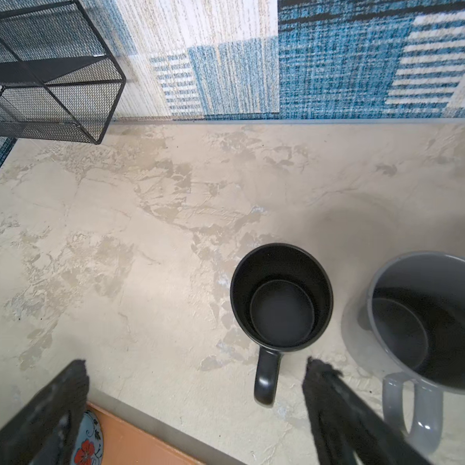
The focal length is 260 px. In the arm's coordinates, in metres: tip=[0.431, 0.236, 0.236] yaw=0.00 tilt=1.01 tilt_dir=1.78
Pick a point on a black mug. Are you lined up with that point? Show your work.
Black mug: at (281, 289)
Going straight down, the gripper lands at: (256, 382)
Error right in the image ≈ 0.040 m
Error up in the image ≈ 0.089 m
Image right, in the arm's axes = (cos(yaw), sin(yaw)) = (cos(0.00), sin(0.00)) = (1.000, 0.000)
Image up, in the arm's axes = (-sin(yaw), cos(yaw)) = (0.000, 1.000)
Move = error right × image right + error up × image up = 0.040 × (1.000, 0.000) + 0.089 × (0.000, 1.000) = (0.040, 0.089) m
Target = tip + move = (0.431, 0.236) + (0.040, 0.089) = (0.471, 0.325) m
Distance to move = √(0.040² + 0.089²) = 0.098 m
Lined up (within 0.02 m)? 0.098 ≥ 0.02, so no
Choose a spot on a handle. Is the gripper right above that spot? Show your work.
Handle: at (268, 362)
Going straight down, the gripper lands at: (256, 382)
Error right in the image ≈ 0.020 m
Error up in the image ≈ 0.013 m
Image right, in the arm's axes = (cos(yaw), sin(yaw)) = (cos(0.00), sin(0.00)) = (1.000, 0.000)
Image up, in the arm's axes = (-sin(yaw), cos(yaw)) = (0.000, 1.000)
Move = error right × image right + error up × image up = 0.020 × (1.000, 0.000) + 0.013 × (0.000, 1.000) = (0.020, 0.013) m
Target = tip + move = (0.431, 0.236) + (0.020, 0.013) = (0.451, 0.249) m
Distance to move = √(0.020² + 0.013²) = 0.024 m
Lined up (within 0.02 m)? 0.024 ≥ 0.02, so no
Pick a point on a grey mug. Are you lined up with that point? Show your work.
Grey mug: at (436, 328)
Going straight down, the gripper lands at: (256, 382)
Error right in the image ≈ 0.167 m
Error up in the image ≈ 0.039 m
Image right, in the arm's axes = (cos(yaw), sin(yaw)) = (cos(0.00), sin(0.00)) = (1.000, 0.000)
Image up, in the arm's axes = (-sin(yaw), cos(yaw)) = (0.000, 1.000)
Move = error right × image right + error up × image up = 0.167 × (1.000, 0.000) + 0.039 × (0.000, 1.000) = (0.167, 0.039) m
Target = tip + move = (0.431, 0.236) + (0.167, 0.039) = (0.598, 0.275) m
Distance to move = √(0.167² + 0.039²) = 0.171 m
Lined up (within 0.02 m)? 0.171 ≥ 0.02, so no
